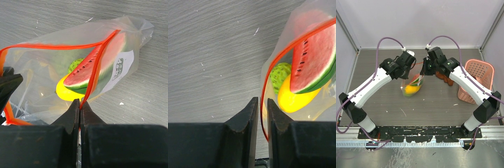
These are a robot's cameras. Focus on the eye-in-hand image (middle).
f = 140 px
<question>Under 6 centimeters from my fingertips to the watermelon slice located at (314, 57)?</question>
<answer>no</answer>
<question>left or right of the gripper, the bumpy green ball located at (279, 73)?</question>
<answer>right</answer>
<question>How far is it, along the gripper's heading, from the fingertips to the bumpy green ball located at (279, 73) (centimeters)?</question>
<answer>11.9</answer>
